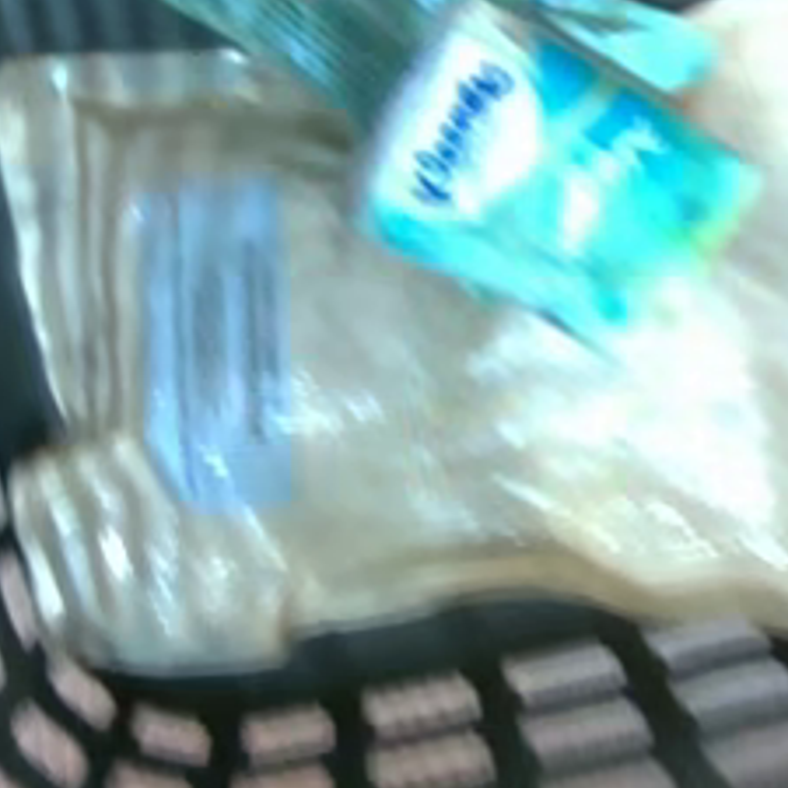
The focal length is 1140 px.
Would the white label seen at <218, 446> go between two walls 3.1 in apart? Yes
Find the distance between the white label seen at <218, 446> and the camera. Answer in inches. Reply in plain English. The white label seen at <218, 446> is at a depth of 10.5 in.
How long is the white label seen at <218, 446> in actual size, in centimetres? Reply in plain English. Physically, the white label seen at <218, 446> is about 7.7 cm in length.
